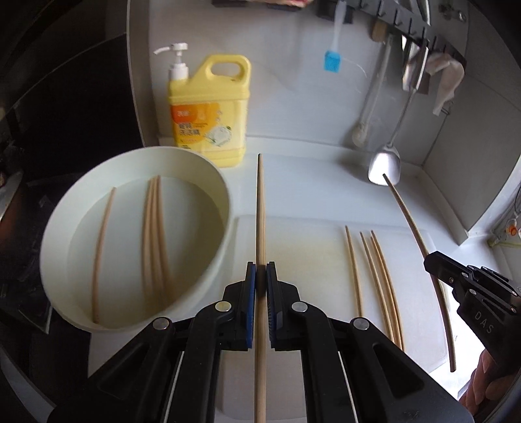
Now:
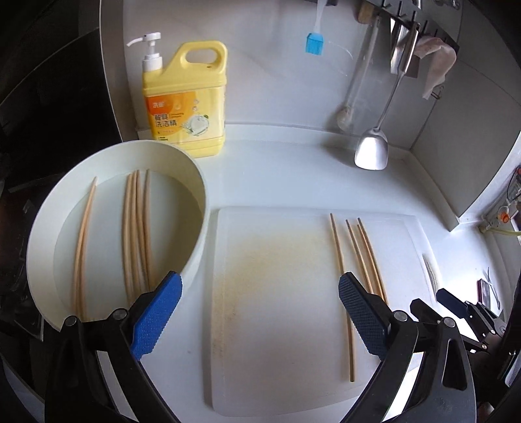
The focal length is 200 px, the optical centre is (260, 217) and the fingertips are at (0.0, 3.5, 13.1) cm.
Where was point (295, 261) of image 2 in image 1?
[311, 270]
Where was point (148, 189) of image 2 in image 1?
[169, 194]
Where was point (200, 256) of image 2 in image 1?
[219, 263]
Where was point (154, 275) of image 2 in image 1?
[173, 277]
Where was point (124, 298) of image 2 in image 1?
[142, 297]
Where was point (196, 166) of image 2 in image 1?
[220, 175]
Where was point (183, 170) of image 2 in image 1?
[206, 178]
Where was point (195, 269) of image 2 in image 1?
[215, 273]
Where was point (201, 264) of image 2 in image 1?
[220, 270]
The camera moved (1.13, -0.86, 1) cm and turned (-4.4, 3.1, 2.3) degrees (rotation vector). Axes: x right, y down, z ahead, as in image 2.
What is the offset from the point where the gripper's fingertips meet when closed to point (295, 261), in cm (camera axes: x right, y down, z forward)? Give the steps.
Same point in image 1: (311, 270)
Lens distortion: small
Without the rotation = (311, 270) rotated by (4.4, -3.1, -2.3) degrees = (301, 252)
Parallax in y = 252 - 261 = -9 px, too small to triangulate
Depth by eye ~ 24.5 cm
Right of the camera ~ 4.4 cm
Down from the camera ~ 5.5 cm
From the fingertips = (right, down, depth) - fingertips = (4.4, 5.5, 24.5) - (0.0, 3.5, 13.1) = (4.4, 2.0, 11.4) cm
Would closing now pinch that exact spot? no
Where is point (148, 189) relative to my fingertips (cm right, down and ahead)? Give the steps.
Same point in image 1: (169, 194)
Lens distortion: too large to triangulate
Depth by eye ~ 27.1 cm
Right of the camera ~ -17.2 cm
Down from the camera ~ -4.3 cm
From the fingertips = (right, down, depth) - fingertips = (-17.2, -4.3, 27.1) - (0.0, 3.5, 13.1) = (-17.2, -7.8, 14.0) cm
Would closing now pinch that exact spot? no
